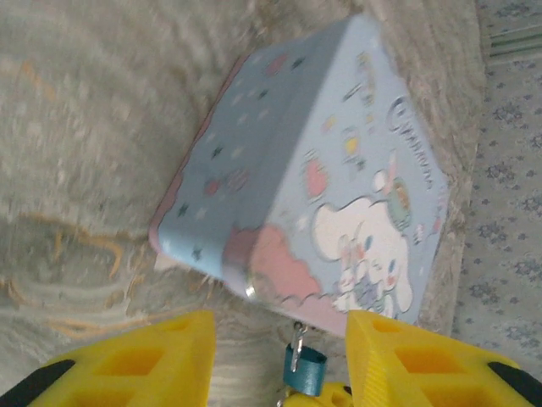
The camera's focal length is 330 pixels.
Along the tool axis, the box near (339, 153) sits beyond the tool tip by 0.062 m.
In the tool frame, the padlock is offset from the fingertips by 0.020 m to the right, 0.095 m down and 0.059 m forward.
Measured left/right from the fingertips, the box sits 0.025 m to the right.
